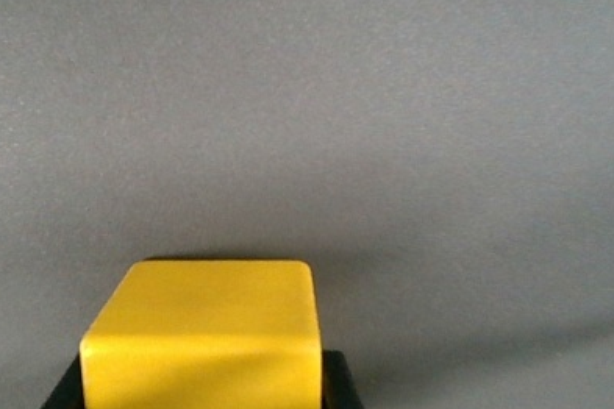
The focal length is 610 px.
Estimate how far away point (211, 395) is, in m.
0.125
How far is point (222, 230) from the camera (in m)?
0.168
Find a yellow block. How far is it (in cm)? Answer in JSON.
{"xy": [199, 356], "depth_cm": 12.3}
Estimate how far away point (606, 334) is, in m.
0.168
